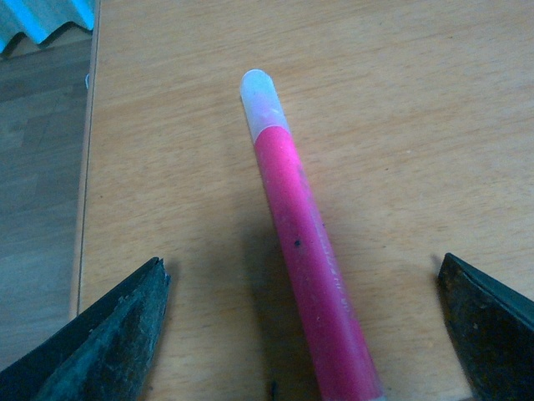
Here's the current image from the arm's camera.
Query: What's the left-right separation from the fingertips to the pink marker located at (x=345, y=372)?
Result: right: 1.1 cm
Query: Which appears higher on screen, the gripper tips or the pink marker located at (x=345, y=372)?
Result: the gripper tips
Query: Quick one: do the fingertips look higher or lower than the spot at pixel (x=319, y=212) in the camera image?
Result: lower
